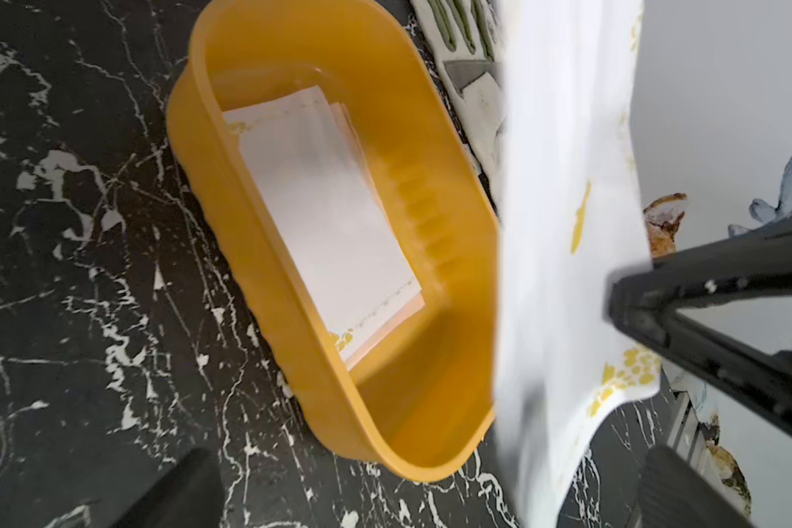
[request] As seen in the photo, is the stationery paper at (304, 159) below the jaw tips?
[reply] no
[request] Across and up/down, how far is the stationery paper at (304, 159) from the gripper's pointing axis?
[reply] left: 7.4 centimetres, down: 2.3 centimetres
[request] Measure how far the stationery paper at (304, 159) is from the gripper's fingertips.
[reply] 21.2 centimetres
